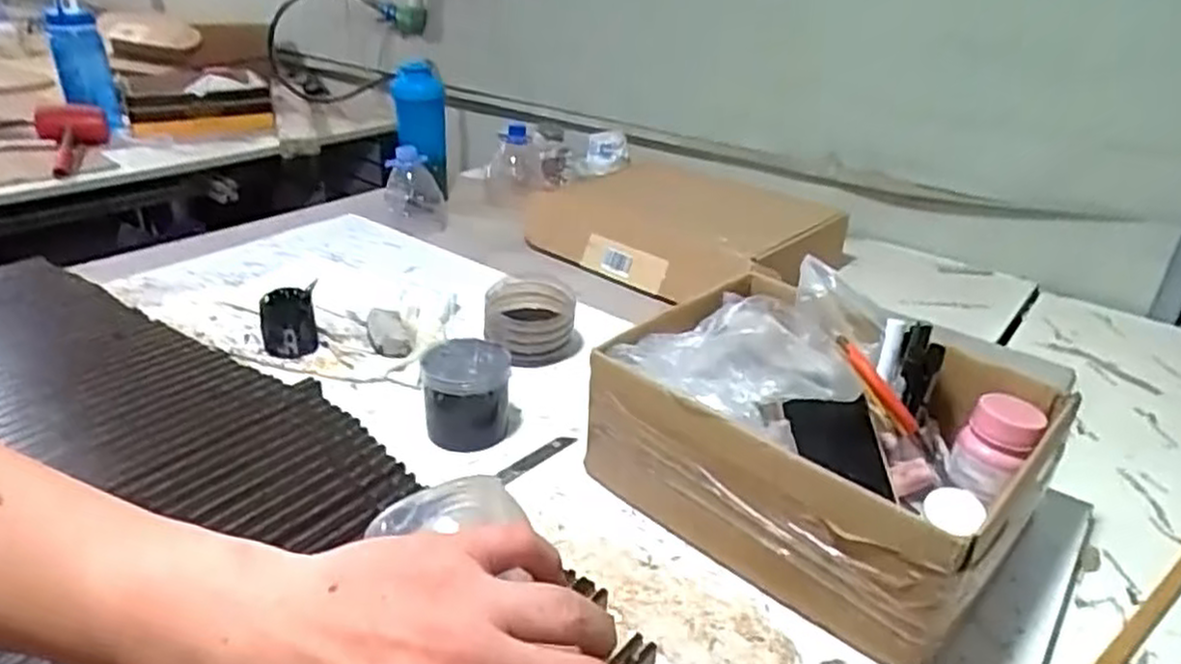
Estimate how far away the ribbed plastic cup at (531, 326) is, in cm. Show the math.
Opposite edges: (484, 337), (580, 338)
Real size ≈ 11.1 cm
Apparent size = sqrt((580 - 484)^2 + (338 - 337)^2) = 96 px
Focal length ≈ 760 px
Distance from the camera = focal length * real size / apparent size = 760 * 11.1 / 96 = 87.9 cm
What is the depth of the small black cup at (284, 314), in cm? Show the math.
Opposite edges: (288, 287), (288, 359)
Real size ≈ 8.1 cm
Apparent size = 359 - 287 = 72 px
Distance from the camera = focal length * real size / apparent size = 760 * 8.1 / 72 = 85.5 cm
